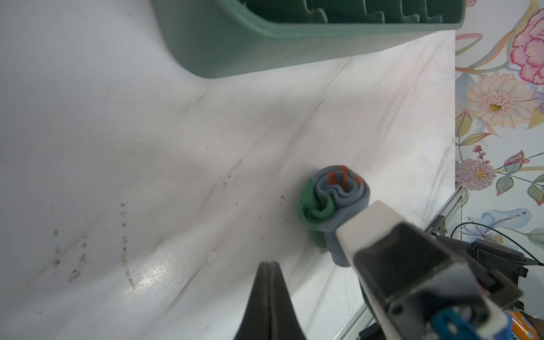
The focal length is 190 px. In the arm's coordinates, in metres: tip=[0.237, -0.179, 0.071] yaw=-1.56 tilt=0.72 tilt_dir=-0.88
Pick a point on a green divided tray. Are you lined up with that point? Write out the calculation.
Green divided tray: pixel (225, 38)
Going straight down, the gripper lands at: (220, 233)
Error right in the picture ~ -0.023 m (measured parallel to the ground, though from here the point appears right of the landing spot)
Error up in the picture ~ 0.097 m
Picture right, in the arm's axes = (cos(yaw), sin(yaw)) = (cos(-1.56), sin(-1.56)) = (0.011, -1.000)
Picture up, in the arm's axes = (-sin(yaw), cos(yaw)) = (1.000, 0.011)
Move = error right * picture right + error up * picture up = -0.023 * (0.011, -1.000) + 0.097 * (1.000, 0.011) = (0.097, 0.024) m
Goal = tip + move = (0.237, -0.179) + (0.097, 0.024) = (0.334, -0.155) m
Length of the move = sqrt(0.097**2 + 0.024**2) = 0.100 m
Lined up (within 0.02 m)? 0.100 >= 0.02, so no
